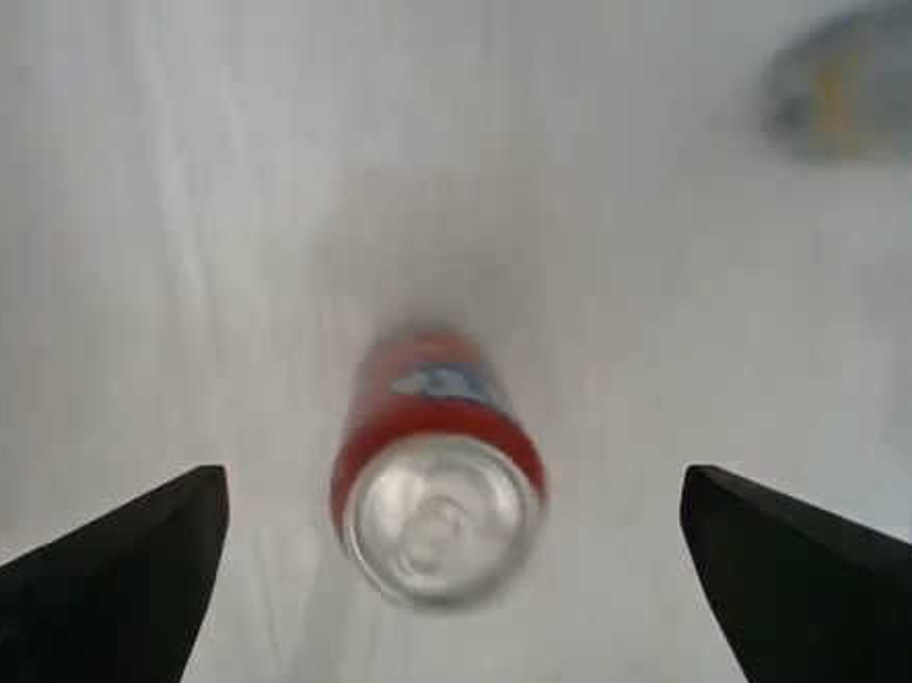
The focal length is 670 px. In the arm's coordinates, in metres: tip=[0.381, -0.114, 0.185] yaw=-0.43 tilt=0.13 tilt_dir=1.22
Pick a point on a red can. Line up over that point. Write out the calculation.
Red can: pixel (437, 482)
Spot straight below the gripper: (425, 373)
Gap right in the image ≈ 0.002 m
Gap up in the image ≈ -0.023 m
Image right, in the arm's axes = (cos(yaw), sin(yaw)) = (cos(-0.43), sin(-0.43)) = (0.909, -0.417)
Image up, in the arm's axes = (-sin(yaw), cos(yaw)) = (0.417, 0.909)
Move = gap right × image right + gap up × image up = 0.002 × (0.909, -0.417) + (-0.023) × (0.417, 0.909) = (-0.008, -0.022) m
Target = tip + move = (0.381, -0.114) + (-0.008, -0.022) = (0.373, -0.136) m
Distance to move = √((-0.008)² + (-0.022)²) = 0.023 m
Already lined up (within 0.02 m)? 0.023 ≥ 0.02, so no
